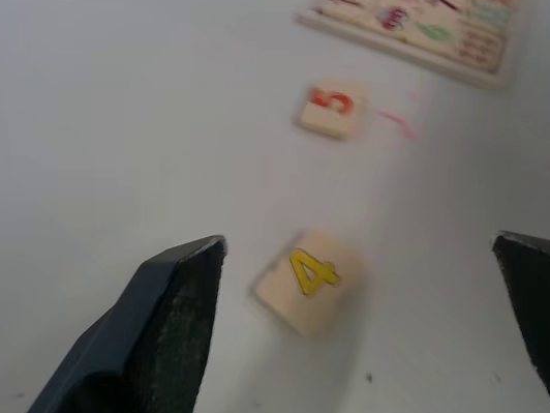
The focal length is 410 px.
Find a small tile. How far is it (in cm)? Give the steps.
Pixel: (309, 279)
Edges: (283, 253), (340, 302)
Span in pixels = sqrt((340 - 283)^2 + (302 - 253)^2) = 75 px
Real span ≈ 2.7 cm
Depth = focal length * real span / span in pixels = 410 * 2.7 / 75 = 14.8 cm
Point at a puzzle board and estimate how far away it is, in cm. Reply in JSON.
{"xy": [442, 12], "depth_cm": 25.4}
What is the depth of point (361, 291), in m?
0.146
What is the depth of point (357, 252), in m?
0.155
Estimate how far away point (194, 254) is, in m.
0.080
